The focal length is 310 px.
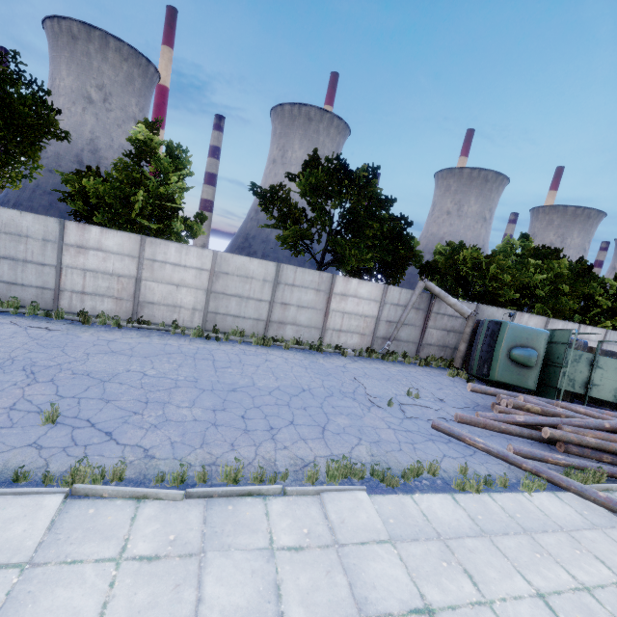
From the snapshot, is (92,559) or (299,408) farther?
(299,408)

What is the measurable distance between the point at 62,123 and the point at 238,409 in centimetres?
9422

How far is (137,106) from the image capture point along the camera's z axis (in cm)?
7862

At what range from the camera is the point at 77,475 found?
484cm

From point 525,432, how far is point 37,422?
1303 cm

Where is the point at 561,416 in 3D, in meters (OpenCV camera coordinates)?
(8.64, 3.70, 10.53)

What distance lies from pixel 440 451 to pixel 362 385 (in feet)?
13.0

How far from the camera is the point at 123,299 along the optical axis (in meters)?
13.2

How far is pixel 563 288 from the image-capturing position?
23.3 m

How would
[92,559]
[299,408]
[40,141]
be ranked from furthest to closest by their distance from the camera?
1. [40,141]
2. [299,408]
3. [92,559]

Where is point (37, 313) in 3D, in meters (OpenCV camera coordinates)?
(-10.43, 0.20, 11.86)

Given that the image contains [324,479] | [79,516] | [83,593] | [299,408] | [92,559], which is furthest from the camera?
[299,408]

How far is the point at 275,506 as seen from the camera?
530 cm

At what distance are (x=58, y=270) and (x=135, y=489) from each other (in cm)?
1132

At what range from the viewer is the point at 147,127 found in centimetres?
1404

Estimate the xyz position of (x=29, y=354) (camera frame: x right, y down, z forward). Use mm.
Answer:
(-7902, 1297, 8734)

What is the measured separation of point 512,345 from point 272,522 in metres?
13.3

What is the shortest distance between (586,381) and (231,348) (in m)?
16.8

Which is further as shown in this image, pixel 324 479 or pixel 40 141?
pixel 40 141

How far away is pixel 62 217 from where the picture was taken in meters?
68.2

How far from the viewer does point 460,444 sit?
878cm

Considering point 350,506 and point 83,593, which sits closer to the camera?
point 83,593

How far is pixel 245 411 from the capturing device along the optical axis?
815cm
